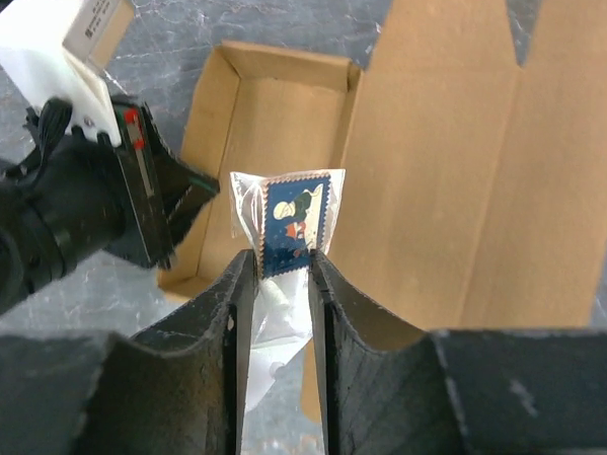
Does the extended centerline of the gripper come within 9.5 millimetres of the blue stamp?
no
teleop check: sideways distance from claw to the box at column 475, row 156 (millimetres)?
right: 150 millimetres
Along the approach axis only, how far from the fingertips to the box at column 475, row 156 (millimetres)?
roughly 143 millimetres
